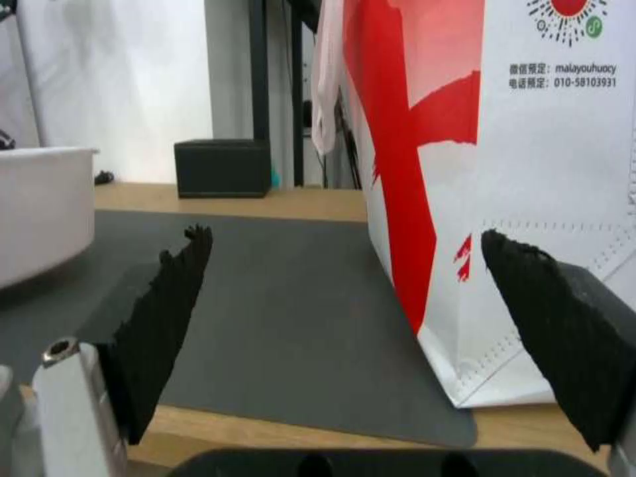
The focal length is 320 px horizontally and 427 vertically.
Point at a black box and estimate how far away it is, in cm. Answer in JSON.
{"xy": [215, 167], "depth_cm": 73.1}
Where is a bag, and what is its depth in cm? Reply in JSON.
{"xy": [491, 106], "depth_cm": 18.9}
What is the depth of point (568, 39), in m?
0.181
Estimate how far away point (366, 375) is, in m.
0.252
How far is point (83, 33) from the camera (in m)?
0.865
